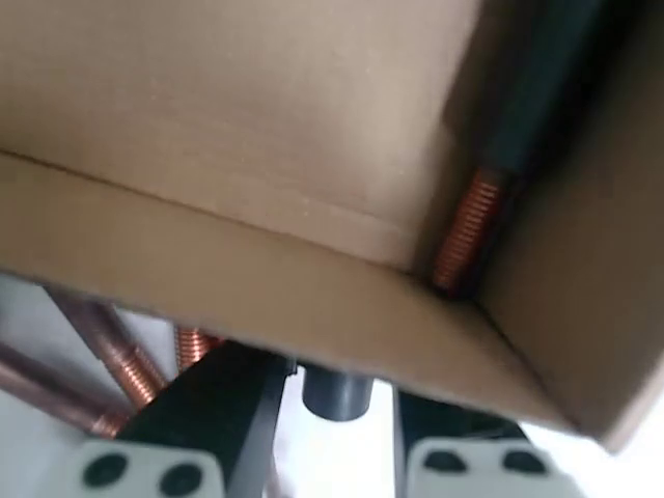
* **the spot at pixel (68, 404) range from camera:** 12.5 cm
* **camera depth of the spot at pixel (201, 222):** 10.8 cm
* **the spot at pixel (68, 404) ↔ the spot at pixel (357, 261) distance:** 8.5 cm
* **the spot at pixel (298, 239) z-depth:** 11.8 cm
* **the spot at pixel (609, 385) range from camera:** 7.3 cm
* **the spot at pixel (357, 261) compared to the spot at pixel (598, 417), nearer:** the spot at pixel (598, 417)
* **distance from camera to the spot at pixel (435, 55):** 10.1 cm
